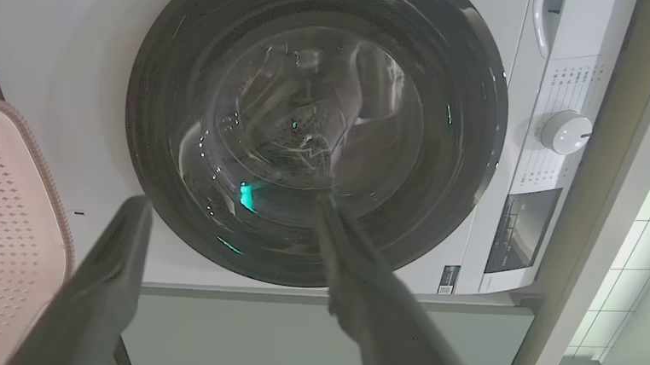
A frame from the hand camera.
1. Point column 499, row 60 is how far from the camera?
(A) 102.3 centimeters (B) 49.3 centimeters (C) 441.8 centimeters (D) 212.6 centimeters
(B) 49.3 centimeters
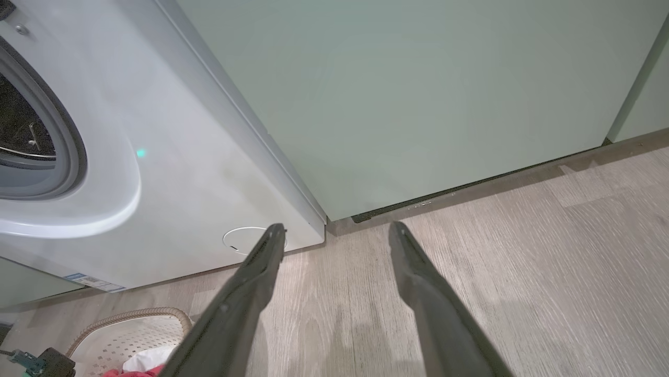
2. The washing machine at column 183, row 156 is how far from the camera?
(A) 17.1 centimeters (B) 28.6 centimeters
(B) 28.6 centimeters
